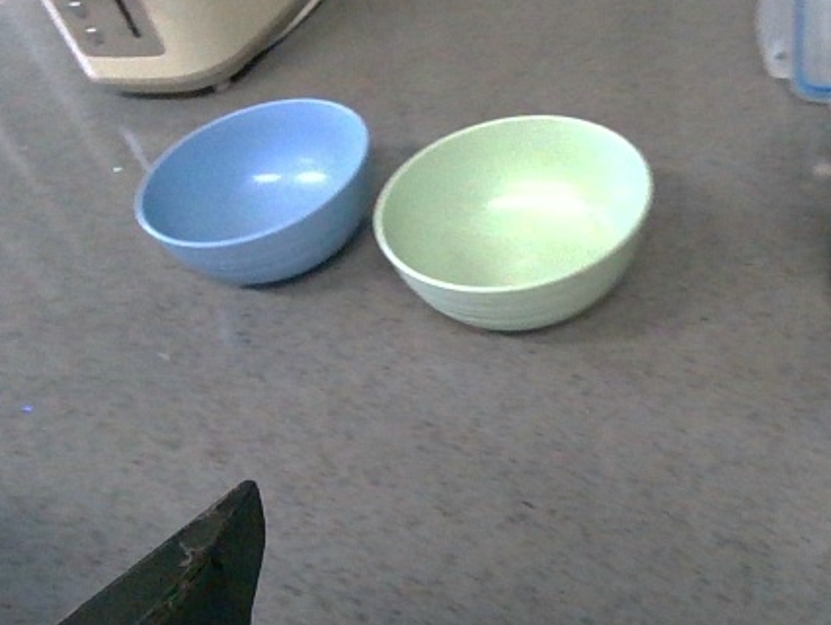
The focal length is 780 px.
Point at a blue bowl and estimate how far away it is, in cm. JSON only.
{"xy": [256, 198], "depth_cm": 47.8}
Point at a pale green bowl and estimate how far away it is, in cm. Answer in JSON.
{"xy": [512, 221], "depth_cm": 42.5}
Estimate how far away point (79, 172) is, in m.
0.57
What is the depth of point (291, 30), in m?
0.68
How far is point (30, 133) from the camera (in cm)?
62.4
